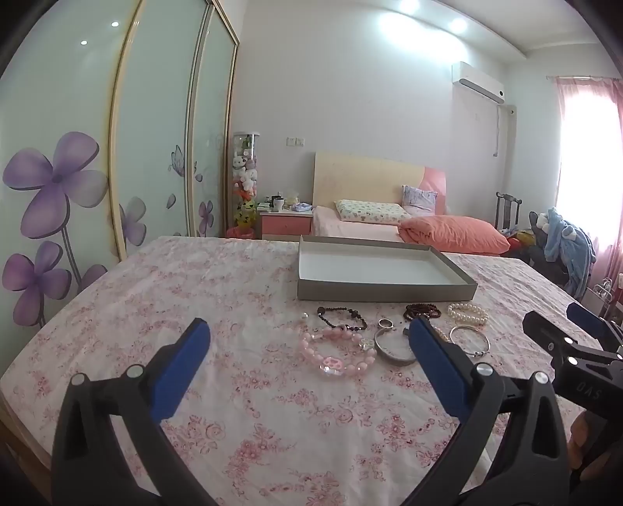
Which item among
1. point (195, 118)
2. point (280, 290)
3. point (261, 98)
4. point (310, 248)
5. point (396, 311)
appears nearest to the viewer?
point (396, 311)

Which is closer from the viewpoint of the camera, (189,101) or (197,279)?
(197,279)

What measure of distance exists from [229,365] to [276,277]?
0.675 ft

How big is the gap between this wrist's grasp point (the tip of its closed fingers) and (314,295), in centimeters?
21.8

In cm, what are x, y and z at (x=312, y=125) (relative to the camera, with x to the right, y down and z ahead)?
(2.1, -125.5, 210.8)

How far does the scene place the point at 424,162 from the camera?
2.28 metres

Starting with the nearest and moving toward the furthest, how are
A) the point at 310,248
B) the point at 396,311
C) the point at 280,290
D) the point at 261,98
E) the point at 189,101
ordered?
the point at 396,311, the point at 280,290, the point at 310,248, the point at 189,101, the point at 261,98

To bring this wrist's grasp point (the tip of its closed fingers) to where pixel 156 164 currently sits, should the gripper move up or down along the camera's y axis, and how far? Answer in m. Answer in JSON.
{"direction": "up", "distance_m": 0.511}

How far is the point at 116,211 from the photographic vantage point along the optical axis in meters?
0.68

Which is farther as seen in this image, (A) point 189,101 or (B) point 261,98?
(B) point 261,98

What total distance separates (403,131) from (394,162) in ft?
1.27

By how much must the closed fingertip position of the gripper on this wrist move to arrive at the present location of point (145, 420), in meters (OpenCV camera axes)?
(-0.044, 0.009, -0.091)

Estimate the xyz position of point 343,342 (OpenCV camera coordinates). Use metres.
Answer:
(0.040, 0.106, 0.272)

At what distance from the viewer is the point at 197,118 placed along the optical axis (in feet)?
4.43

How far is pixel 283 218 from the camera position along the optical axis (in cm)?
206.9

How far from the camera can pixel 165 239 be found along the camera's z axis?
545 millimetres

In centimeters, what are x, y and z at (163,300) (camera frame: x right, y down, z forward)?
(-22.3, 7.1, 30.8)

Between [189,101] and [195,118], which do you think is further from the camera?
[195,118]

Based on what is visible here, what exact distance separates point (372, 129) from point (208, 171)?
162.0 centimetres

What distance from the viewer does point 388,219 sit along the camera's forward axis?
1.95 meters

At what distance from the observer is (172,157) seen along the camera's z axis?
45.79 inches

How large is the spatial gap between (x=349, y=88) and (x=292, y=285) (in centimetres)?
237.9

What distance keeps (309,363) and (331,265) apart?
0.25 meters

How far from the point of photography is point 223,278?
15.35 inches

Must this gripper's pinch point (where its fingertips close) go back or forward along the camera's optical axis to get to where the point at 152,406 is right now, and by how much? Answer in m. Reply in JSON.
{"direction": "back", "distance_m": 0.081}

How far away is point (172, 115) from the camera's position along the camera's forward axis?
3.428 feet

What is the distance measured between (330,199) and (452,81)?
2149mm
